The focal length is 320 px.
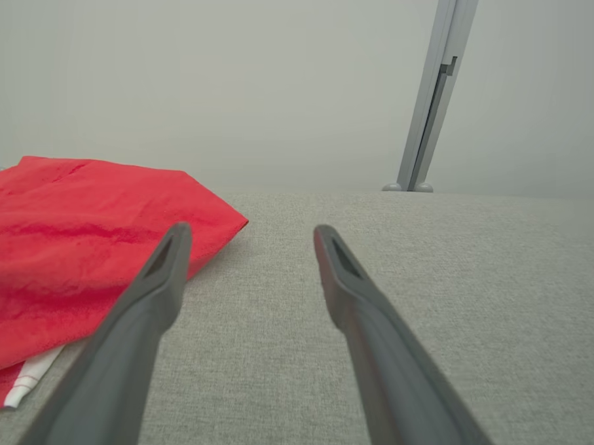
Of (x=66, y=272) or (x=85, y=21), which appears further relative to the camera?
(x=85, y=21)

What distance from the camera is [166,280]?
80mm

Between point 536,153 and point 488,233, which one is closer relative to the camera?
point 488,233

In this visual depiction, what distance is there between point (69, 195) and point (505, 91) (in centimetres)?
73.1

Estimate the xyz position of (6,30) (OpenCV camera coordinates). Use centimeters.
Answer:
(-56.7, -37.9, 53.8)

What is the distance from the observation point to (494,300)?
256 mm

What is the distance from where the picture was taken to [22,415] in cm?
16.3

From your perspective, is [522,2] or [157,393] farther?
[522,2]

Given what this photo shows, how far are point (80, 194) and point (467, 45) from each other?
2.163 ft

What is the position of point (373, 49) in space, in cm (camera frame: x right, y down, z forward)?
(13.8, -31.3, 58.3)

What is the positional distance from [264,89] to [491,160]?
1.619ft

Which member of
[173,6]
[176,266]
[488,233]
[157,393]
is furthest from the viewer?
[173,6]

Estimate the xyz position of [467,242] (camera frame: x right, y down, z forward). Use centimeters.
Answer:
(16.3, 1.9, 32.3)

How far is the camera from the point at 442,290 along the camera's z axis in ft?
0.859

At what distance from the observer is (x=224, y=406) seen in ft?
0.583

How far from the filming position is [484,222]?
359 mm

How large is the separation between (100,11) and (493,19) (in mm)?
700

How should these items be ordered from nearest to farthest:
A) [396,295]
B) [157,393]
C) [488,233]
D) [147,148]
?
[157,393]
[396,295]
[488,233]
[147,148]

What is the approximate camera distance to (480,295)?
260 millimetres

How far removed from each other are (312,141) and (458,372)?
21.23 inches

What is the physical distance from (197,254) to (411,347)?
197mm

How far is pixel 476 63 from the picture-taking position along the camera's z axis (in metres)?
0.602

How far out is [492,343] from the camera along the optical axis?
22.4 centimetres
